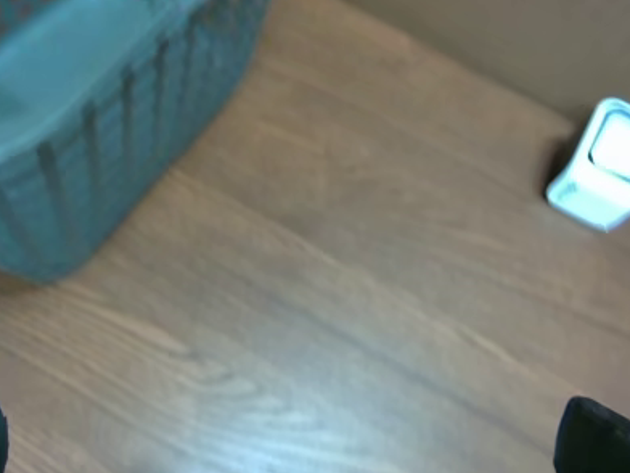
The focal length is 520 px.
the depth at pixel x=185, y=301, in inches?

20 inches

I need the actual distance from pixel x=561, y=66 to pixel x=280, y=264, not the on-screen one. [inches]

18 inches

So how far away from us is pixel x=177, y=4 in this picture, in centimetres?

29 centimetres

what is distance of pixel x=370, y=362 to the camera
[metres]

0.52 metres

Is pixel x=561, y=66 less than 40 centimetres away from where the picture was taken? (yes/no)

No

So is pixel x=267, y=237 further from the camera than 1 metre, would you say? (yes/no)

No

